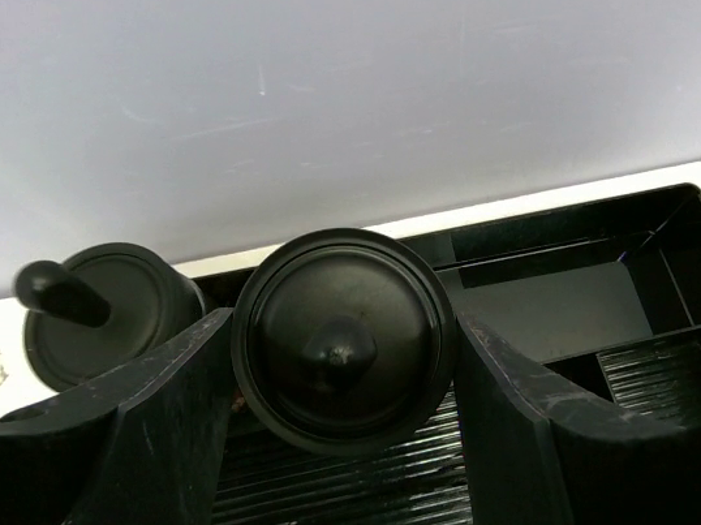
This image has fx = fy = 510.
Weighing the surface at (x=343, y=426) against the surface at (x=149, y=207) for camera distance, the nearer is the surface at (x=343, y=426).
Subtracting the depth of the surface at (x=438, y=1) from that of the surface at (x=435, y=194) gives 11 centimetres.
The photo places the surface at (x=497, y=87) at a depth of 24 centimetres.
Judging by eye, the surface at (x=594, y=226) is 28 centimetres from the camera.
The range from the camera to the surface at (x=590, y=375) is 23 centimetres.
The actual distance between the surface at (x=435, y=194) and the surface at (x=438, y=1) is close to 13 centimetres.
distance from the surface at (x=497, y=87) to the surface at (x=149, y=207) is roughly 19 centimetres
